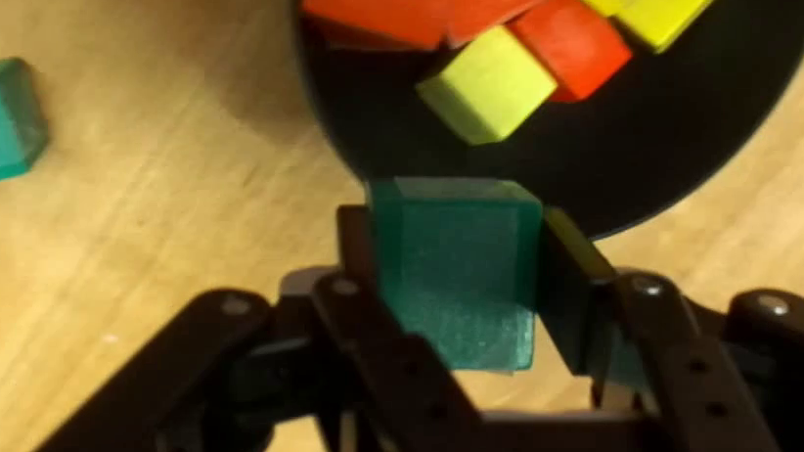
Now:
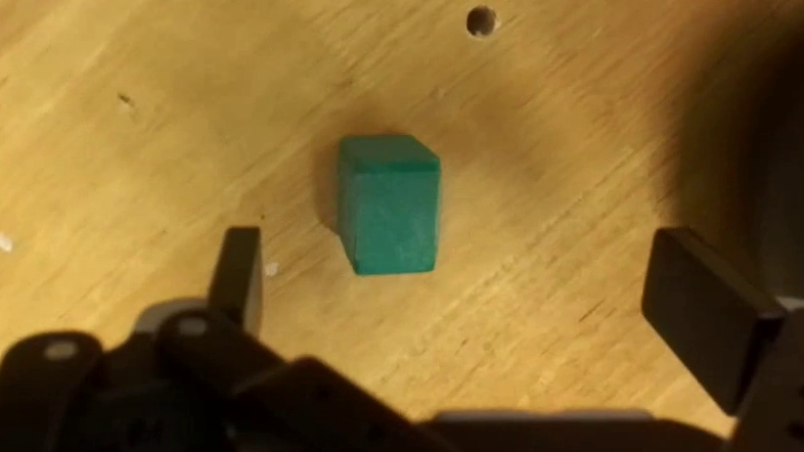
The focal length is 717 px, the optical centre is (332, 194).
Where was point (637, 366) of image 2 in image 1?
[315, 214]
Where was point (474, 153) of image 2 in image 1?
[86, 59]
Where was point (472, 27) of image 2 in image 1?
out of view
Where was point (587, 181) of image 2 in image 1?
[204, 63]
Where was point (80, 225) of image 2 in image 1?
out of view
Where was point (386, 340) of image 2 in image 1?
[72, 236]
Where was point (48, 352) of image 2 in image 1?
on the gripper
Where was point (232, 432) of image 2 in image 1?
on the gripper
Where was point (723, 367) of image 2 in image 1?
on the gripper
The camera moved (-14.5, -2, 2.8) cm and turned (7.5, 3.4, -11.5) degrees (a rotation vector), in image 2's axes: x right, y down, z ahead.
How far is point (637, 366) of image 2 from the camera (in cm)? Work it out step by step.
Match in image 1: (315, 214)
Lens distortion: small
Corrected for the turn = (315, 214) rotated by (-7.5, -3.4, 11.5) degrees = (259, 300)
Shift in x = 259 − 637 = -378 px
Pixels from centre = 259 − 332 = -73 px
Depth = (focal length × move right − pixels from centre × move ahead) / shift = (717 × (-14.5) − (-73) × 2.8) / (-378) = (-10396.5 − (-204.4)) / (-378) = -10192.1 / (-378) = 27.0 cm
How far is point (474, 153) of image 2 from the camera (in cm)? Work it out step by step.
Match in image 1: (86, 59)
Lens distortion: small
Corrected for the turn = (86, 59) rotated by (-7.5, -3.4, 11.5) degrees = (66, 102)
Shift in x = 66 − 474 = -408 px
Pixels from centre = 66 − 332 = -266 px
Depth = (focal length × move right − pixels from centre × move ahead) / shift = (717 × (-14.5) − (-266) × 2.8) / (-408) = (-10396.5 − (-744.8)) / (-408) = -9651.7 / (-408) = 23.7 cm
